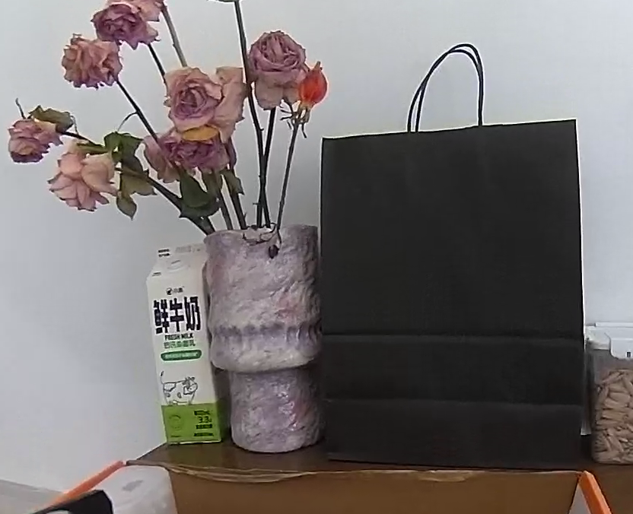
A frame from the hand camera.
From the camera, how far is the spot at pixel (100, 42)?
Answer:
0.568 meters, roughly.
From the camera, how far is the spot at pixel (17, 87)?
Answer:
0.897 meters, roughly.
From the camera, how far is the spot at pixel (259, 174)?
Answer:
0.569 meters, roughly.
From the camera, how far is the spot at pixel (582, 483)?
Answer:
0.285 meters, roughly.
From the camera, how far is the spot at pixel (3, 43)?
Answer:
0.918 meters, roughly.
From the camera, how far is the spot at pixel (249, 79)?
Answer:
0.520 meters, roughly.
